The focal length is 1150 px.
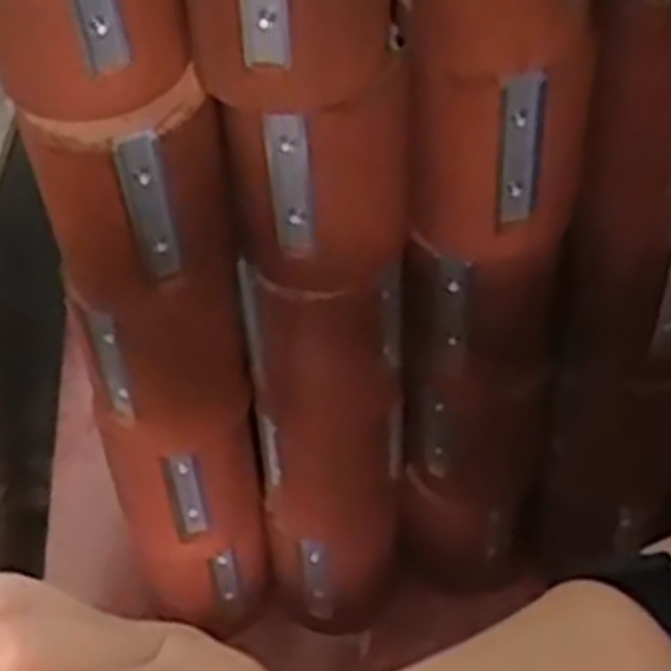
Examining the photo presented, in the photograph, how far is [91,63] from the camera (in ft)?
1.40

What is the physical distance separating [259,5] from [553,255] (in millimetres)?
193

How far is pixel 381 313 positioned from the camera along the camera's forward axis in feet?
1.79

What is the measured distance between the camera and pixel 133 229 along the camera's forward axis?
1.529 feet

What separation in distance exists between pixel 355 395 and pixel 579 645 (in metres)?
0.27

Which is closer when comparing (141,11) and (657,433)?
(141,11)

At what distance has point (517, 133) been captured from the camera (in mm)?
469

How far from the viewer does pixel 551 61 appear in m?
0.45

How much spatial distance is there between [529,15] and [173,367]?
0.22 metres

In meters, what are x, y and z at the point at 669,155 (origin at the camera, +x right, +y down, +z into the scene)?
(0.143, -0.077, 0.489)

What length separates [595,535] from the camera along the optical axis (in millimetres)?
728

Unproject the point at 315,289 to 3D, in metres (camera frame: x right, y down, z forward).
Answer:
(-0.009, -0.020, 0.508)

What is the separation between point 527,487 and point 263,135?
0.31 meters

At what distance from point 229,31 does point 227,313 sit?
163 mm

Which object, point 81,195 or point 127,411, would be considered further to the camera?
point 127,411

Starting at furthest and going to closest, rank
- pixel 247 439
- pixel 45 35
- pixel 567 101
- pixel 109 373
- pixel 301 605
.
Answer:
1. pixel 301 605
2. pixel 247 439
3. pixel 109 373
4. pixel 567 101
5. pixel 45 35

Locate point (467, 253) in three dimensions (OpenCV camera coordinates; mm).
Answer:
(60, -37, 522)

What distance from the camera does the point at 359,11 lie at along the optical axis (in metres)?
0.41

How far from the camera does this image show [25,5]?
411 mm

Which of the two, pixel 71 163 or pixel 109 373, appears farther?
pixel 109 373

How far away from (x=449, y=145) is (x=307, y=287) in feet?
0.29

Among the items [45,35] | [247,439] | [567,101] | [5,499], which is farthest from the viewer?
[5,499]

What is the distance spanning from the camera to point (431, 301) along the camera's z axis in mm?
557
